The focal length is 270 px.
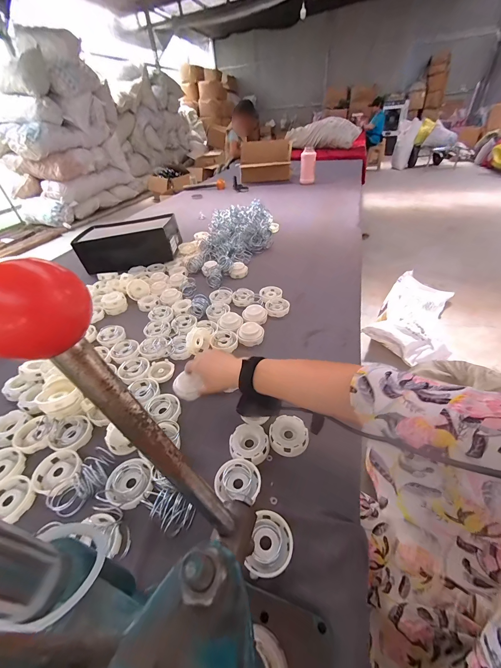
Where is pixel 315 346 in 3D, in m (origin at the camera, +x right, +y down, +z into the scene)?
(0.156, 0.030, 0.644)

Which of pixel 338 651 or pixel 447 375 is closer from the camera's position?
pixel 338 651

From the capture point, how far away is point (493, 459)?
0.19 meters

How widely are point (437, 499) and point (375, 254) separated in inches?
106.74

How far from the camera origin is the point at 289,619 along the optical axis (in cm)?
28.5

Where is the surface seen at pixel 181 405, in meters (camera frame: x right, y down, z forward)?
(-0.136, 0.141, 0.526)

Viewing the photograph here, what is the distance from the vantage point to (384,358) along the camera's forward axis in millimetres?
1601

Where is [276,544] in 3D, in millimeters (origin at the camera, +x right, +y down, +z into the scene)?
(33, 266, 340)

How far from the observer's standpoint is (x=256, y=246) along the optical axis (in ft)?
3.58

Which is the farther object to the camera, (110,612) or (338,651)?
(338,651)

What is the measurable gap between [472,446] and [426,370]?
2.388 ft

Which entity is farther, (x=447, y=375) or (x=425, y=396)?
(x=447, y=375)

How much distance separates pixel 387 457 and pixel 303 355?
37.1cm

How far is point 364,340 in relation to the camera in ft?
5.44

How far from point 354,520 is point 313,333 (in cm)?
39.9

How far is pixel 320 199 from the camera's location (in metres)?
1.76

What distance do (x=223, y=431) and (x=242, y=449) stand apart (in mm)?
57

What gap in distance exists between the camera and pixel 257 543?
338 millimetres

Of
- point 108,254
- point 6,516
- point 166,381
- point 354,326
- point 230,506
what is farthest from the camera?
point 108,254

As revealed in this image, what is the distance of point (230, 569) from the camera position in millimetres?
86

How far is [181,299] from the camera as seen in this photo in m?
0.83

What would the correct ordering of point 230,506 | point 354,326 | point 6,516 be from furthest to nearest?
1. point 354,326
2. point 6,516
3. point 230,506

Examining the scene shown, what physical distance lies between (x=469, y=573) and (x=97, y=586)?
0.31 metres
